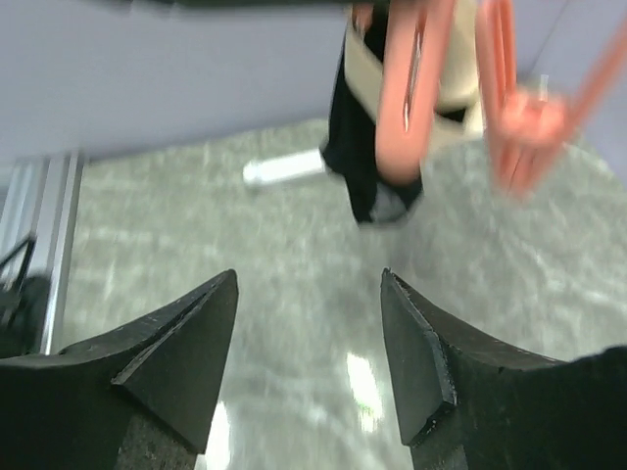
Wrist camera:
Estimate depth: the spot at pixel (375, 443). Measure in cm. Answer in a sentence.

In this image, the depth of the spot at pixel (375, 443) is roughly 35.7 cm.

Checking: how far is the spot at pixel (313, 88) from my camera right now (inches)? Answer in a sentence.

The spot at pixel (313, 88) lies at roughly 21.6 in from the camera.

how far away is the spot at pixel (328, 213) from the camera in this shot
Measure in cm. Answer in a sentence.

The range from the camera to the spot at pixel (328, 213) is 48.9 cm.

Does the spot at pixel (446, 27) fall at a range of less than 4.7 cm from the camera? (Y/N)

N

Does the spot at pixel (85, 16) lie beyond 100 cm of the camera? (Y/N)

N

